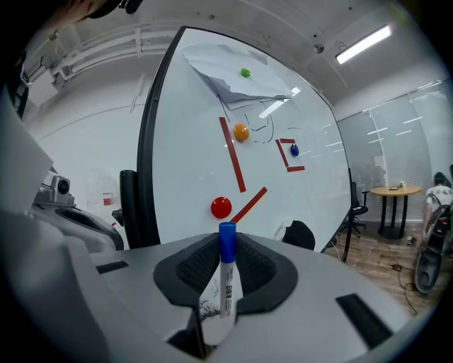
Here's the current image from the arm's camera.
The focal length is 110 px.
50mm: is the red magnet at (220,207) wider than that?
no

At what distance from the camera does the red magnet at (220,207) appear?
14.4cm

